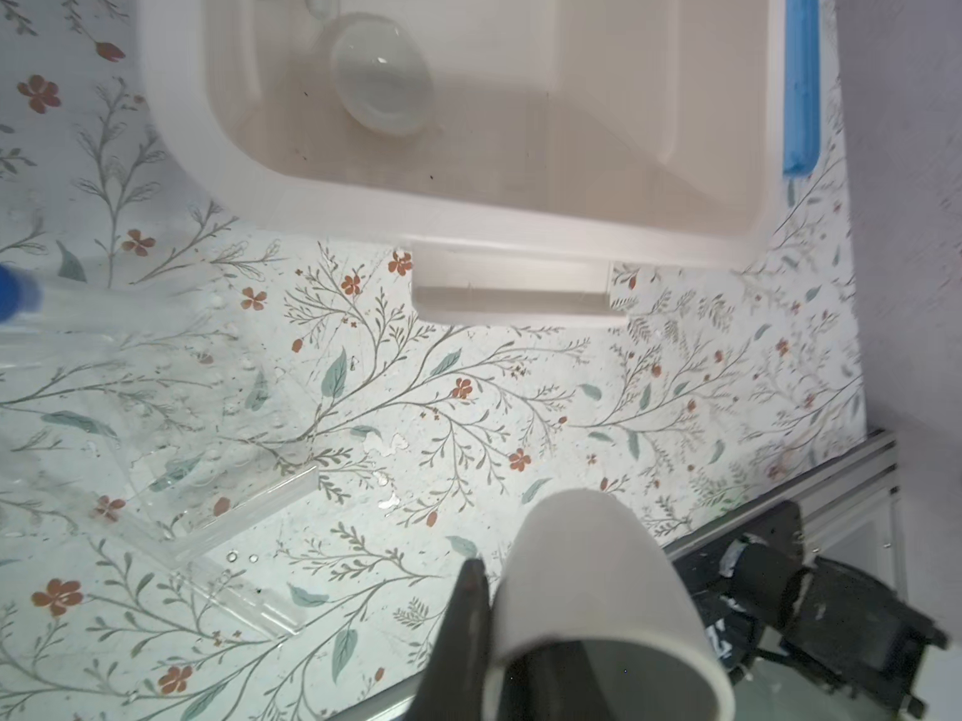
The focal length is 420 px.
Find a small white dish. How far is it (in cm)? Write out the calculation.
Pixel: (377, 62)
Endpoints: (340, 97), (421, 54)
Apparent size = sqrt((421 - 340)^2 + (97 - 54)^2) = 92 px
Actual size ≈ 6.3 cm
Distance from the camera = focal length * actual size / apparent size = 420 * 6.3 / 92 = 28.8 cm
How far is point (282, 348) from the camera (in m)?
0.27
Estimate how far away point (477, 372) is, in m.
0.32
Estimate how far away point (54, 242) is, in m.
0.22
